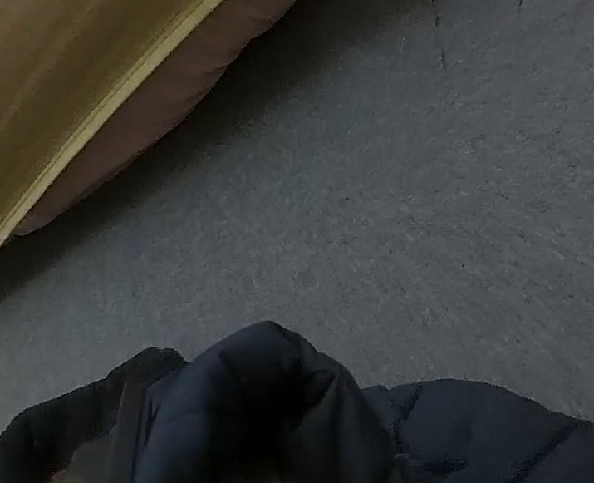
From where this photo was taken, how far away is the spot at <2, 9>? Reply in plain English. Answer: From the viewpoint of this photo, the spot at <2, 9> is 33cm away.
Looking at this photo, what's the depth of the spot at <7, 248>? Reply in plain English. Answer: Along the camera's viewing axis, the spot at <7, 248> is 59cm out.
What's the camera depth reading for the pink pillow at <199, 75>? Reply in plain English. Answer: The pink pillow at <199, 75> is at a depth of 48cm.
In this picture, how far from the camera is the jacket at <489, 474>? Reply in plain English. Answer: Measured from the camera, the jacket at <489, 474> is 18cm away.
Please report the distance between the lens and the spot at <392, 420>. Reply in plain English. Answer: The camera sees the spot at <392, 420> at a depth of 21cm.
What depth would a depth sensor at the camera report for the spot at <356, 469>? Reply in plain English. Answer: Seen from the camera, the spot at <356, 469> lies at a depth of 11cm.
